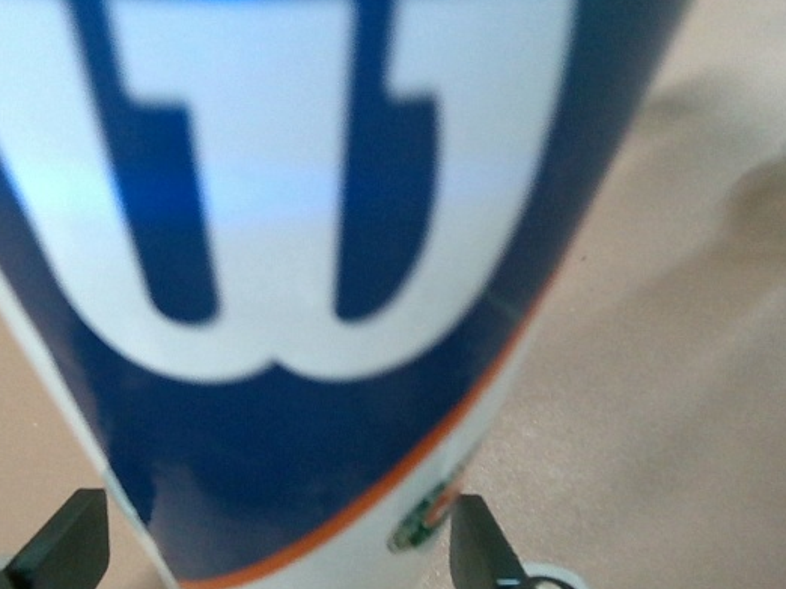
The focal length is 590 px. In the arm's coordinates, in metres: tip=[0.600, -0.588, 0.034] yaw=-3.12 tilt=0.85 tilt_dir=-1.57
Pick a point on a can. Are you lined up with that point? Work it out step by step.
Can: pixel (313, 243)
Where the gripper would land if lowered vertically: (286, 575)
Offset right in the image ≈ 0.010 m
Offset up in the image ≈ -0.018 m, after correcting for the viewing angle (in raw pixels, the point is above the landing spot)
Image right, in the arm's axes = (cos(yaw), sin(yaw)) = (cos(-3.12), sin(-3.12)) = (-1.000, -0.022)
Image up, in the arm's axes = (-sin(yaw), cos(yaw)) = (0.022, -1.000)
Move = offset right * image right + offset up * image up = 0.010 * (-1.000, -0.022) + (-0.018) * (0.022, -1.000) = (-0.010, 0.018) m
Goal = tip + move = (0.600, -0.588) + (-0.010, 0.018) = (0.590, -0.570) m
Distance to move = sqrt((-0.010)^2 + 0.018^2) = 0.021 m
Lined up (within 0.02 m)? 0.021 >= 0.02, so no
